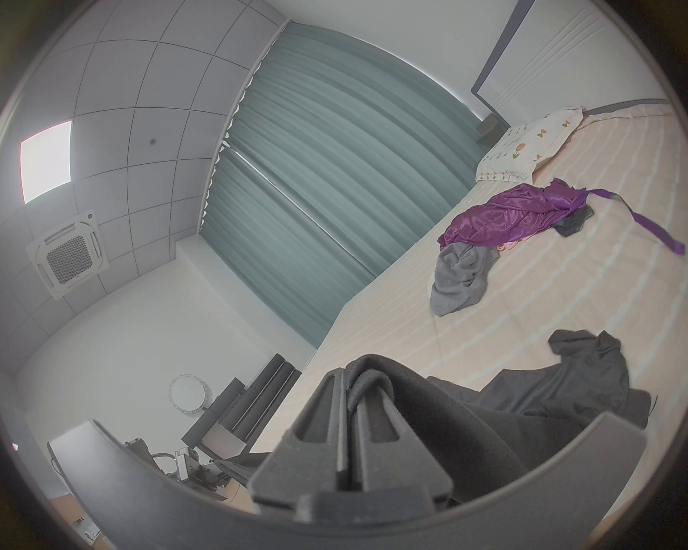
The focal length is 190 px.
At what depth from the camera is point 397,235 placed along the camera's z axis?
5.397 ft

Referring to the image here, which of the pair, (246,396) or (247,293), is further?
(247,293)

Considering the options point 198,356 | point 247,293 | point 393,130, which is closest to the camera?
point 393,130

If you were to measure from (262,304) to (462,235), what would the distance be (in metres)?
2.830

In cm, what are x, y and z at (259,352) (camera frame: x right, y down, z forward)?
(-126.5, 115.9, 253.5)

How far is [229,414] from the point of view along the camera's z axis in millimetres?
1580

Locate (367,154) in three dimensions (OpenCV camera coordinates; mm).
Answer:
(205, -1042, 1416)

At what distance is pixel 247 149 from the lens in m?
1.741

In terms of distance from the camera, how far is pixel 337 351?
0.931m

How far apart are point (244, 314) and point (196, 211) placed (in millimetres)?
1770

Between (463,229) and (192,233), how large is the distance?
3617mm

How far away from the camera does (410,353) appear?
0.452 meters

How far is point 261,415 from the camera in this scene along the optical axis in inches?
70.59

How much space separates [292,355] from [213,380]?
1160 mm

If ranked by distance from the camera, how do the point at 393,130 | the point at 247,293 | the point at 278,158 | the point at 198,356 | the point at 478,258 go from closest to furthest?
the point at 478,258
the point at 393,130
the point at 278,158
the point at 198,356
the point at 247,293

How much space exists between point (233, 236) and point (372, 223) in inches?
77.88

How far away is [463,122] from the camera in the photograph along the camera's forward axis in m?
1.047

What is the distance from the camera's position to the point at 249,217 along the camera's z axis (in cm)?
214.8

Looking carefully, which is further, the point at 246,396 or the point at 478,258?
the point at 246,396

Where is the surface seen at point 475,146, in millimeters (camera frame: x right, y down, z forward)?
(1051, -1025, 1099)

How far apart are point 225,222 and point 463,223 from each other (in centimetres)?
284.3

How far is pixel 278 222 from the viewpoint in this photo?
2029mm

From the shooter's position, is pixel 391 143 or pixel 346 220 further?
pixel 346 220
